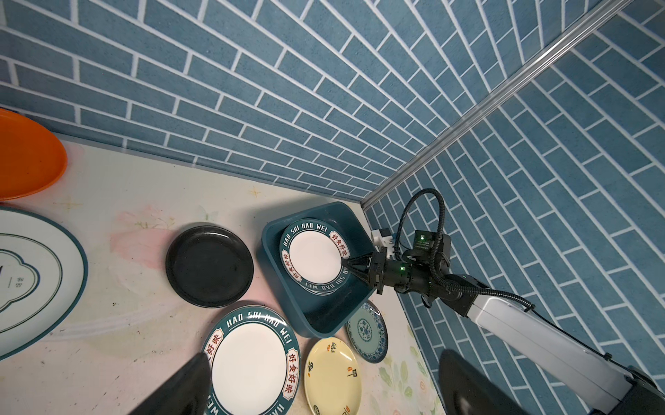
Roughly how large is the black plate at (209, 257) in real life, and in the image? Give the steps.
Real size ~ 14.4 cm
Edge pixels: (209, 225), (209, 307)
Size in the image = 307 - 225 = 82 px
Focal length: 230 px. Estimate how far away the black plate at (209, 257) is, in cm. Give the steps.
Depth = focal length * real size / size in the image = 230 * 14.4 / 82 = 40.4 cm
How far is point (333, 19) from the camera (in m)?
0.384
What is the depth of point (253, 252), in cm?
51.0
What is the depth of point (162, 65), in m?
0.364
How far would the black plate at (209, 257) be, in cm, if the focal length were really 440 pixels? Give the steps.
Depth = focal length * real size / size in the image = 440 * 14.4 / 82 = 77.3 cm
